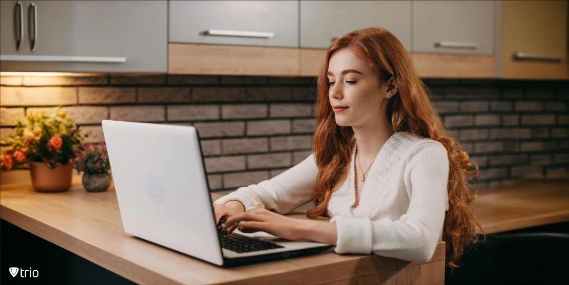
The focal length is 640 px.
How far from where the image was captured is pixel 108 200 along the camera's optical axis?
2.12m

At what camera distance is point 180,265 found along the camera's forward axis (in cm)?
127

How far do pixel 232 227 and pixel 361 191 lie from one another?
0.43 metres

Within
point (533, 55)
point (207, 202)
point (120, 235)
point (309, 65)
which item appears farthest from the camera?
point (533, 55)

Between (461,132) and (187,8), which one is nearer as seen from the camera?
(187,8)

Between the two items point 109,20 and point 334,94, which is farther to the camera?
point 109,20

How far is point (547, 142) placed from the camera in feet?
12.6

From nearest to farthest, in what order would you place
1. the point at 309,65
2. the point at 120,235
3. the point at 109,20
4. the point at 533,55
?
the point at 120,235 < the point at 109,20 < the point at 309,65 < the point at 533,55

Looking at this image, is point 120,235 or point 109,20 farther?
point 109,20

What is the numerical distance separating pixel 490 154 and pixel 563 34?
31.7 inches

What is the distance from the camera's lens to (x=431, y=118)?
1674mm

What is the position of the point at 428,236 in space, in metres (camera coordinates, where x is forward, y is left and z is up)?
(1.36, -0.31, -0.20)

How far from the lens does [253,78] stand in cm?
295

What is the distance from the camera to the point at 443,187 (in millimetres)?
1470

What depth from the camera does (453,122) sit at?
350 centimetres

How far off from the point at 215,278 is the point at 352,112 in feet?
2.10

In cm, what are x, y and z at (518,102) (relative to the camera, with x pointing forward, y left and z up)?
(370, -135, 23)

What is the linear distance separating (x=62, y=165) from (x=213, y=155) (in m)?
0.74

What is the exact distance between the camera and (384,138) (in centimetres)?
170

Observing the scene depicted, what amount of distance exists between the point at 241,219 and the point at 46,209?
0.83m

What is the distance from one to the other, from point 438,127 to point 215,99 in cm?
138

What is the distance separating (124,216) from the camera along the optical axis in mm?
1542

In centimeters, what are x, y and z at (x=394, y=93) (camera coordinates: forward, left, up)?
(166, -28, 13)
